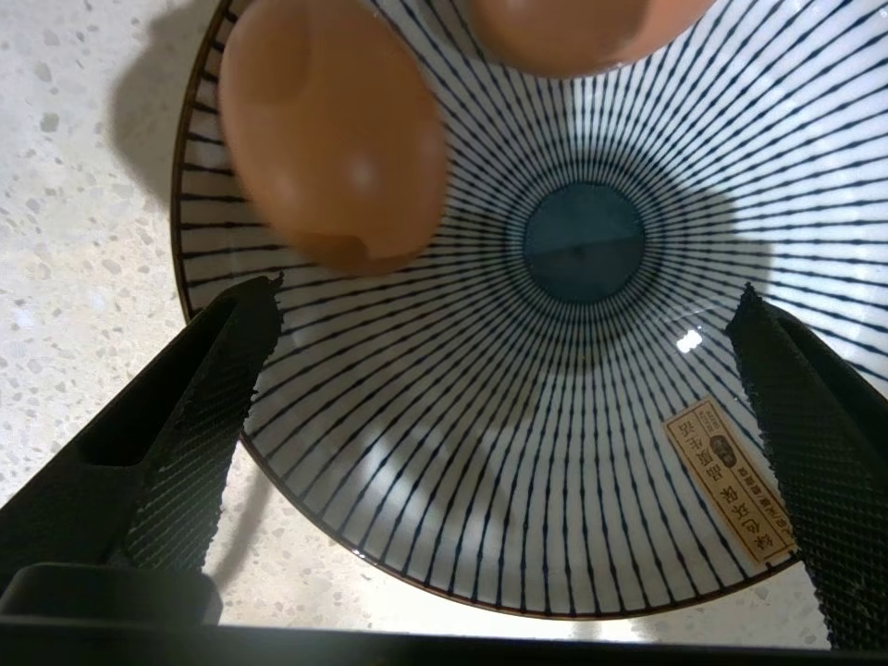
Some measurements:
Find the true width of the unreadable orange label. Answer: 1.3 centimetres
